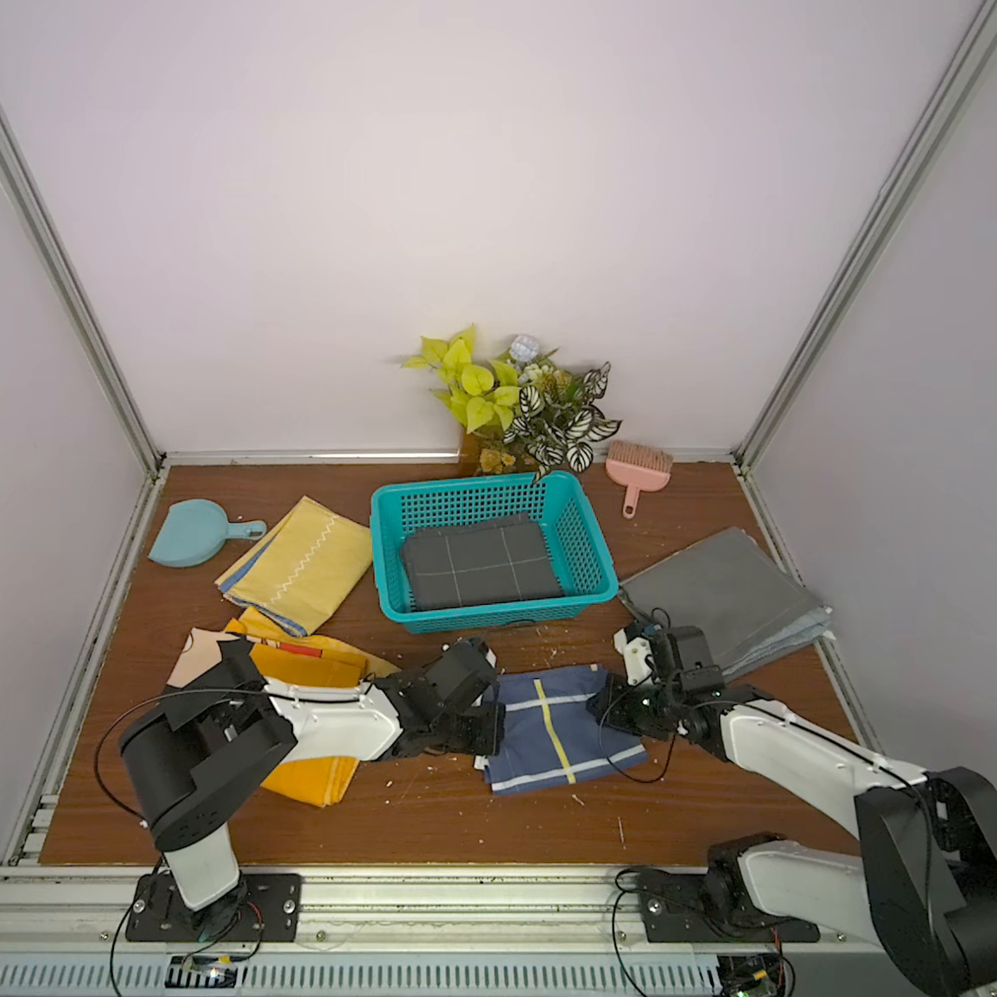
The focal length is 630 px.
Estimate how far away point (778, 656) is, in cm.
95.4
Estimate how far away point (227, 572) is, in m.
1.052
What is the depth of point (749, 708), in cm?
60.1
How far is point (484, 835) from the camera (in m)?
0.809
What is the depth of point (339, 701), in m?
0.584
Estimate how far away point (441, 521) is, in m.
1.095
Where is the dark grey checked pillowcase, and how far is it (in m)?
(503, 558), 1.067 m
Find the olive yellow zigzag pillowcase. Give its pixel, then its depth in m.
(295, 574), 1.050 m
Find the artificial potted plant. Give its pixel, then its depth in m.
(506, 431), 0.932 m
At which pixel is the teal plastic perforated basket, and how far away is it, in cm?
(523, 547), 107.5 cm
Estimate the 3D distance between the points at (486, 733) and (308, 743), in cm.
31.6
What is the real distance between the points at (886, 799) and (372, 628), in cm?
67.1
